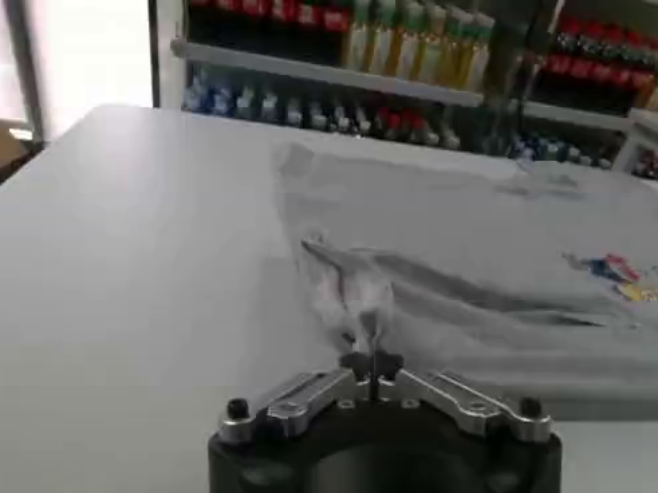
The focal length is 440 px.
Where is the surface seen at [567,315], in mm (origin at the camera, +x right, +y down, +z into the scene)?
(174, 50, 315)

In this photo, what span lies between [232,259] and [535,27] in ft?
3.77

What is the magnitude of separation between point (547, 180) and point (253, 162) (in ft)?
1.24

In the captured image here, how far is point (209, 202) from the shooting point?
38.1 centimetres

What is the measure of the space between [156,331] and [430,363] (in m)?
0.15

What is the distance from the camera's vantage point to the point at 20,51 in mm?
1677

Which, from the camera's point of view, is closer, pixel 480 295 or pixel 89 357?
pixel 89 357

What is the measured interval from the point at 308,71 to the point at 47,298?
1092 millimetres

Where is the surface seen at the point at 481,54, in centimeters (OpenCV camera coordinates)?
(44.0, -55.3, 126.0)

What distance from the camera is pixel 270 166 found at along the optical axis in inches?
18.19

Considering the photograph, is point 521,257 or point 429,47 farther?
point 429,47

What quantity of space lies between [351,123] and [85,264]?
1.16m

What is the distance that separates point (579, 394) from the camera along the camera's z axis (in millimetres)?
253

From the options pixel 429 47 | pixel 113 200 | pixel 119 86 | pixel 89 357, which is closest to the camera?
pixel 89 357

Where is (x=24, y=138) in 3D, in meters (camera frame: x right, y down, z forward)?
(-1.251, -0.443, 1.852)

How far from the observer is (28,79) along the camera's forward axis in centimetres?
172.8

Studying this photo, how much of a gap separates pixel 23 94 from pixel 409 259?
200.3 cm

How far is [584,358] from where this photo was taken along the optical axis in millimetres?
267

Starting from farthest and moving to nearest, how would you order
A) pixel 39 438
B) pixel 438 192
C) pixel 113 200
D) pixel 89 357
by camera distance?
pixel 438 192, pixel 113 200, pixel 89 357, pixel 39 438

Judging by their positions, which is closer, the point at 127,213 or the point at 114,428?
the point at 114,428

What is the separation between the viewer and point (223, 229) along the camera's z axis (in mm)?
349

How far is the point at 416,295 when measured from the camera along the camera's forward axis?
0.31 meters

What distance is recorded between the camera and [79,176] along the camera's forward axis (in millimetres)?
382
